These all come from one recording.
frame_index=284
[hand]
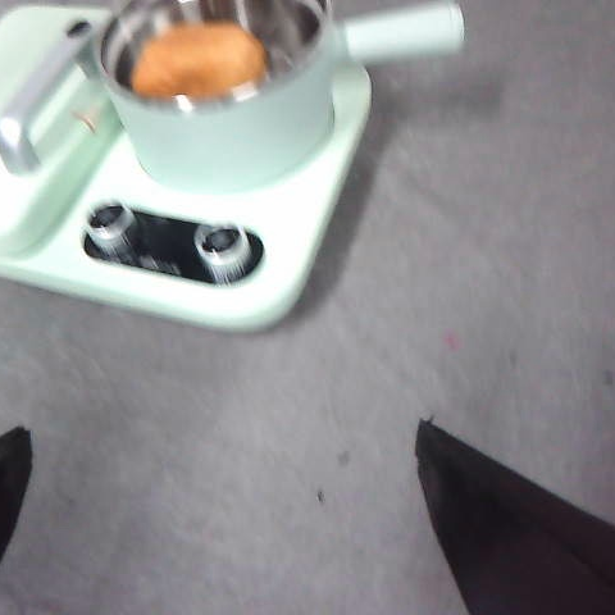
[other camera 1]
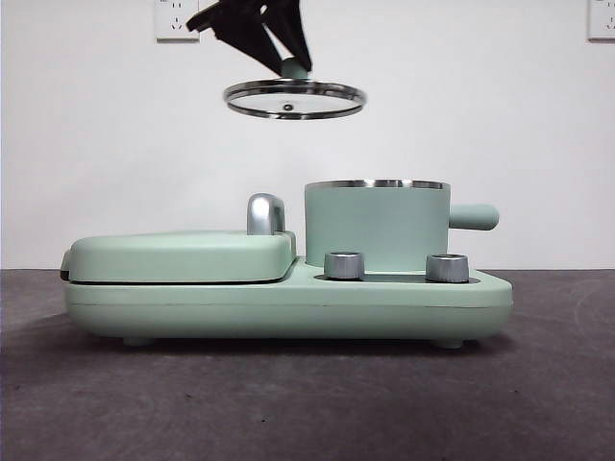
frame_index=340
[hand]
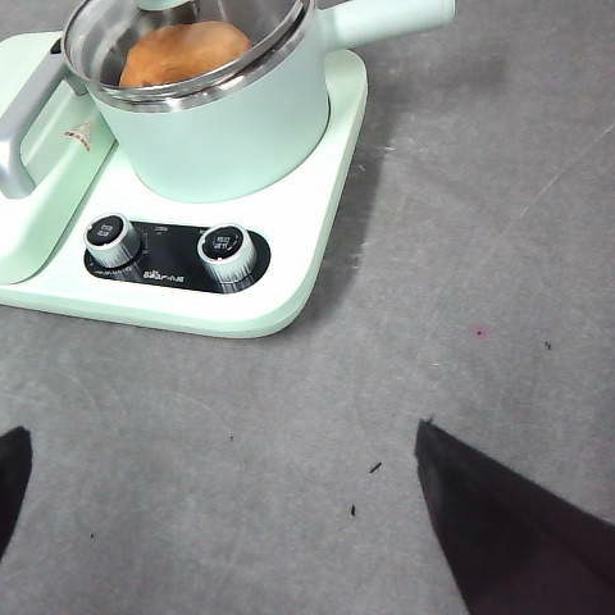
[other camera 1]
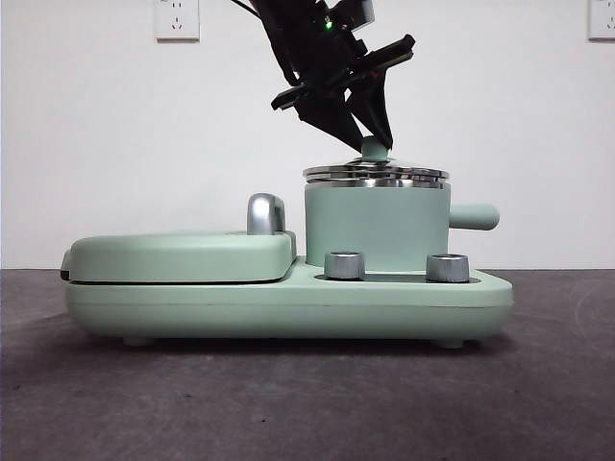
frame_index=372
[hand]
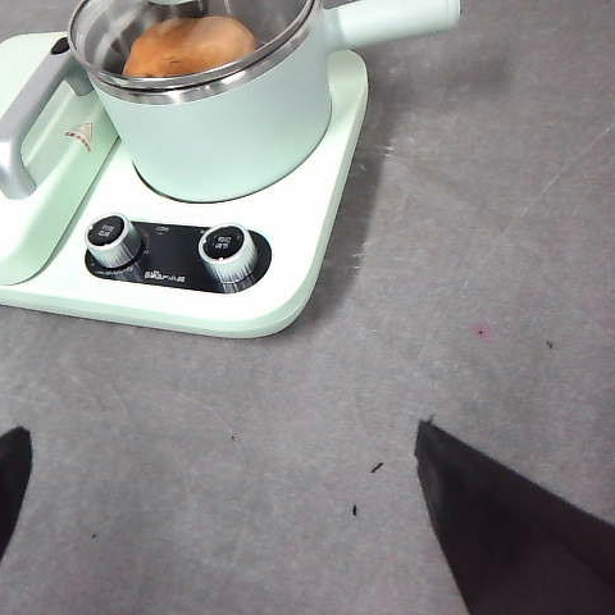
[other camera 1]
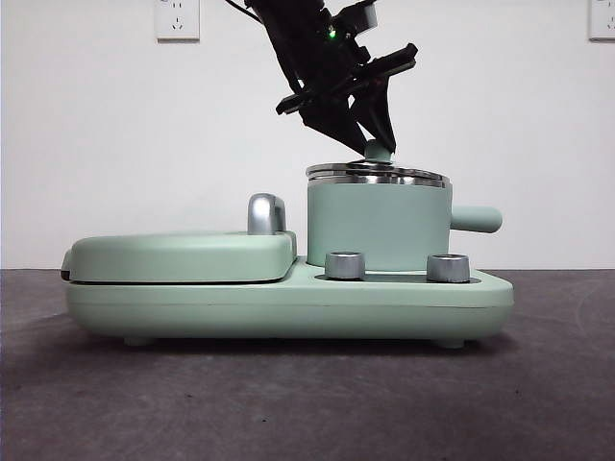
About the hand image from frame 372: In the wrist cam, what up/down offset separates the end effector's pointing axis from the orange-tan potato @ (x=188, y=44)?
Looks like 0.093 m up.
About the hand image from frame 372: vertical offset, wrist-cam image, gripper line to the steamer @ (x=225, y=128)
A correction of 0.046 m up.
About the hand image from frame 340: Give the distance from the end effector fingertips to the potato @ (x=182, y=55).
Close to 0.297 m.
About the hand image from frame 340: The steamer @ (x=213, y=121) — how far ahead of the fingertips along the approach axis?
0.253 m.
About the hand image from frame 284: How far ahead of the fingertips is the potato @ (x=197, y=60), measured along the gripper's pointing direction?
About 0.291 m along the axis.
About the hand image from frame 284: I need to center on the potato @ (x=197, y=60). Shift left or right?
Left!
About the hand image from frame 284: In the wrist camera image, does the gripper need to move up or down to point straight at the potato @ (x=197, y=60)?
Head up to aim at the potato @ (x=197, y=60).
